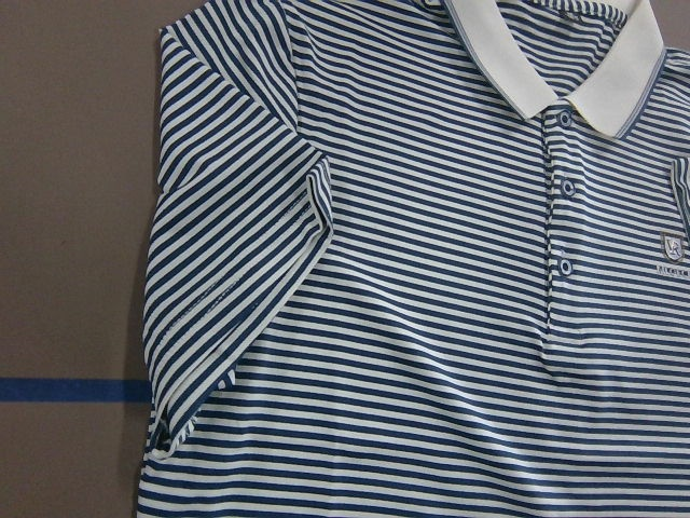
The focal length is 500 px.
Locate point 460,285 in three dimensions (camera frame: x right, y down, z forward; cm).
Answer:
(6.5, 1.3, 28.3)

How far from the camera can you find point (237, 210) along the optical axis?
0.248 m

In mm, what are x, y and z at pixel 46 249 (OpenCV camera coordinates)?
(-137, -6, 230)

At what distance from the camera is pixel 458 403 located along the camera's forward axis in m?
0.267

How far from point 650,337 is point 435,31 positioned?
23.8 centimetres

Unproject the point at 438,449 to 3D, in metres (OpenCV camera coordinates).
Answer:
(0.048, 0.097, 0.260)

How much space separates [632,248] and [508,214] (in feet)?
0.319

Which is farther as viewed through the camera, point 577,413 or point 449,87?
point 449,87

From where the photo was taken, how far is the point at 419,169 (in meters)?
0.291

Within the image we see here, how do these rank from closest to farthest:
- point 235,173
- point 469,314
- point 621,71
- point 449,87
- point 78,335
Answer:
point 78,335
point 235,173
point 469,314
point 449,87
point 621,71

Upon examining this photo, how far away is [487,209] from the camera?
0.301 meters

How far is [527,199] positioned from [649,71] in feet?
0.502

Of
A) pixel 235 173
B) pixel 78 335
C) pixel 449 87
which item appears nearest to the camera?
pixel 78 335

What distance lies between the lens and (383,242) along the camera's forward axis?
0.273 meters

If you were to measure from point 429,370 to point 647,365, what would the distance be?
0.510ft

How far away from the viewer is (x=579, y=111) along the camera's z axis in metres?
0.335

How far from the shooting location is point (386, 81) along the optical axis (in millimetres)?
300

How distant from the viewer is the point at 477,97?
1.045 feet

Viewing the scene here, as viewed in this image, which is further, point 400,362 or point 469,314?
point 469,314

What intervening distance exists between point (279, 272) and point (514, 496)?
0.174 m

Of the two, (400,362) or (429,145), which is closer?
(400,362)

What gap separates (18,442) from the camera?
212 mm

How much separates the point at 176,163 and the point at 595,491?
0.290 metres
